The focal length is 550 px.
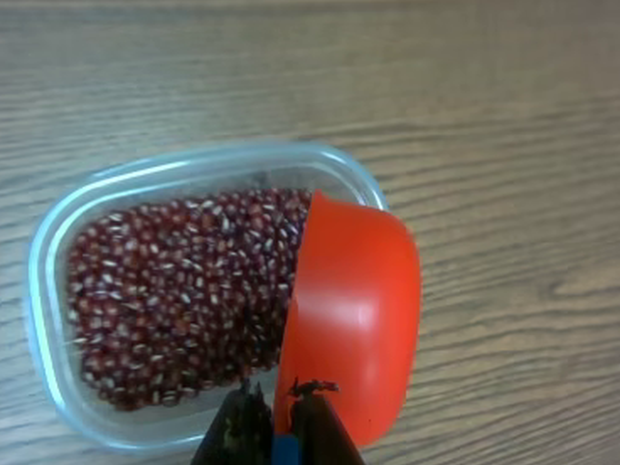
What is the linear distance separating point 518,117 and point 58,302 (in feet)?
1.007

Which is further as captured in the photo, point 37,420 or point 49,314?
point 37,420

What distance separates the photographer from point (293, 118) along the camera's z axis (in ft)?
1.066

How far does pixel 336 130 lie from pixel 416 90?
6.4cm

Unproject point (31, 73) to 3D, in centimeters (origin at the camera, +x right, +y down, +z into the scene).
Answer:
(-14.9, -8.5, 28.5)

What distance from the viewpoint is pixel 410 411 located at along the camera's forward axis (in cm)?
32.4

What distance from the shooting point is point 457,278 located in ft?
1.126

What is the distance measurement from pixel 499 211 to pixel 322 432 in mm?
310

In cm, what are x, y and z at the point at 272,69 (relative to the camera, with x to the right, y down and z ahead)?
(-2.3, -9.7, 32.5)

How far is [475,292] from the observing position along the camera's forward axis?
346mm

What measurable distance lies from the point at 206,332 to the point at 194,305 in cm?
1.4

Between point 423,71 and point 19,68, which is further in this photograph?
point 423,71

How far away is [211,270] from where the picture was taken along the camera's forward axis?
260 mm

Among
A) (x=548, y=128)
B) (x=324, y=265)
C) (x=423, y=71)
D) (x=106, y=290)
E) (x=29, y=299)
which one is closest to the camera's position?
(x=324, y=265)

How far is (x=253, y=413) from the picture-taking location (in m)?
0.082

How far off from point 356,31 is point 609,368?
275mm

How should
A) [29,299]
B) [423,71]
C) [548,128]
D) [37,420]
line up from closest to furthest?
[29,299] < [37,420] < [423,71] < [548,128]

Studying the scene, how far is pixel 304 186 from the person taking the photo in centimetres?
28.3

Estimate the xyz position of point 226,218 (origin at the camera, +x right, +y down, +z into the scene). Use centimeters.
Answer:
(-4.1, -0.7, 26.6)

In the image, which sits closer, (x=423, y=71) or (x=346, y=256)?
(x=346, y=256)

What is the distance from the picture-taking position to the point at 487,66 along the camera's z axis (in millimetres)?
370

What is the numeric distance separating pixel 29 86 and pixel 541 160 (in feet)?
1.050

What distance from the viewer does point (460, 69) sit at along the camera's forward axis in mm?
364
